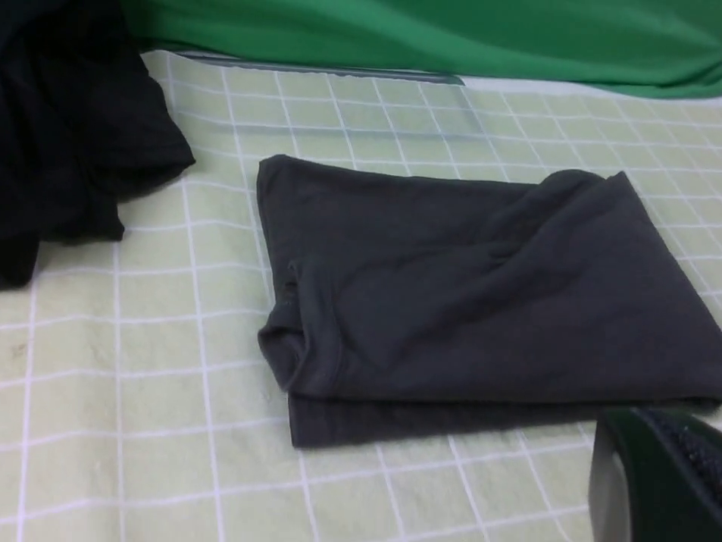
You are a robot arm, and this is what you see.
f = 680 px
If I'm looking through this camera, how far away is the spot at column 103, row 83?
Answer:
Looking through the camera, the spot at column 103, row 83 is about 48.9 centimeters away.
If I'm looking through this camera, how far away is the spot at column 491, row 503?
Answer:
Looking through the camera, the spot at column 491, row 503 is about 39.6 centimeters away.
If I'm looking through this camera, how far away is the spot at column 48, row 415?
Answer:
Looking through the camera, the spot at column 48, row 415 is about 37.3 centimeters away.
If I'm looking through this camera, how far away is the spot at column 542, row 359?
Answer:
Looking through the camera, the spot at column 542, row 359 is about 43.0 centimeters away.
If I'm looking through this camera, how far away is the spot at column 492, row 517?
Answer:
Looking through the camera, the spot at column 492, row 517 is about 39.0 centimeters away.
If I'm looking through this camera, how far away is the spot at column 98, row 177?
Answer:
Looking through the camera, the spot at column 98, row 177 is about 46.6 centimeters away.
